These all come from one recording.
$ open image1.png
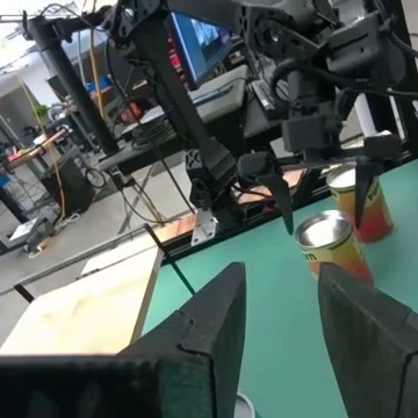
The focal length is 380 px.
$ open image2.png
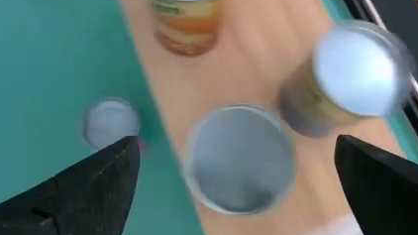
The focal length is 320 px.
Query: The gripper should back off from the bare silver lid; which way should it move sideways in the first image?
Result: left
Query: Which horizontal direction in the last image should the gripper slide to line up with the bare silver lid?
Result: right
